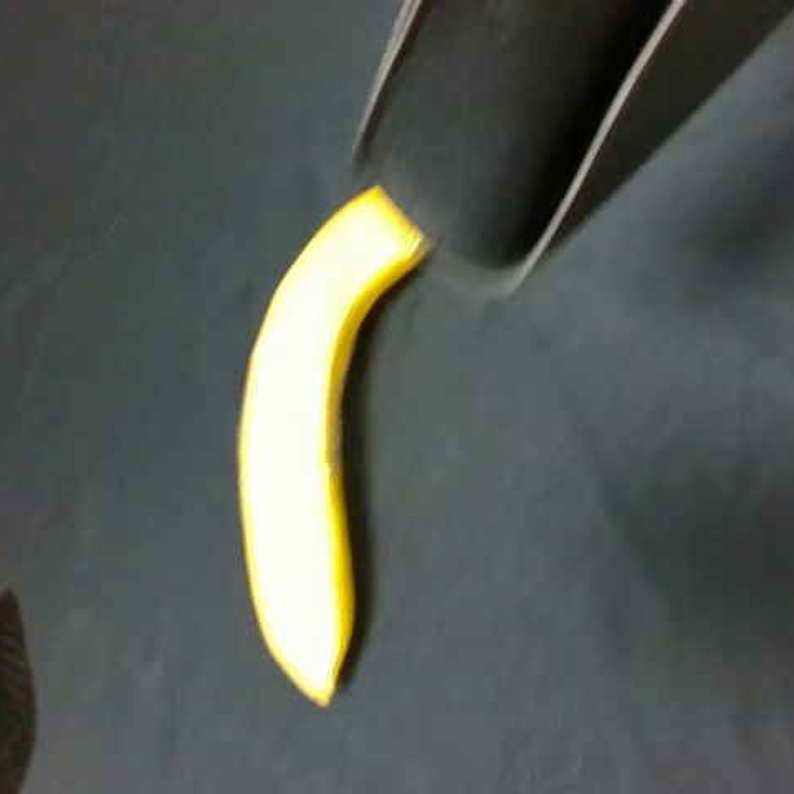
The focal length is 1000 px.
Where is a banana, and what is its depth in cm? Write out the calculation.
Position in the image: (368, 247)
Edges: (269, 650), (360, 196)
Size in pixels = sqrt((360 - 269)^2 + (650 - 196)^2) = 463 px
True size ≈ 16.9 cm
Distance = focal length * true size / size in pixels = 1000 * 16.9 / 463 = 36.5 cm
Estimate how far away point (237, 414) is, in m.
0.39
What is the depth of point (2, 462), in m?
0.39
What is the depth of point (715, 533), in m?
0.35
